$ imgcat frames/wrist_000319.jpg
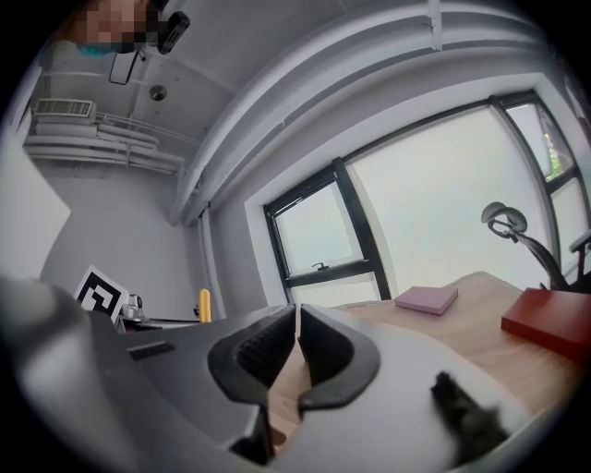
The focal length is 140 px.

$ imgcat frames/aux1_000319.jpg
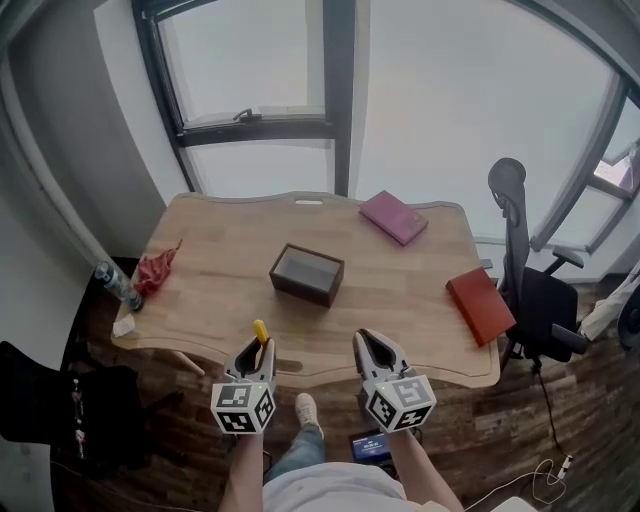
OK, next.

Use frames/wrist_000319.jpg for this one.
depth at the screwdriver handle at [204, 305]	7.3 inches.
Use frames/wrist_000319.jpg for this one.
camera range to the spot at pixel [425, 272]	31.3 inches.
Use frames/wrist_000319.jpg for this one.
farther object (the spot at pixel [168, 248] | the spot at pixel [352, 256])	The spot at pixel [168, 248].
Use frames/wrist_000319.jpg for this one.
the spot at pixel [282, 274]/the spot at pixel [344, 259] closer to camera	The spot at pixel [344, 259].
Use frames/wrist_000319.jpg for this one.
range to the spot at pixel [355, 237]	43.2 inches.
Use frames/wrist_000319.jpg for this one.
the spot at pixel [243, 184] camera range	54.2 inches.
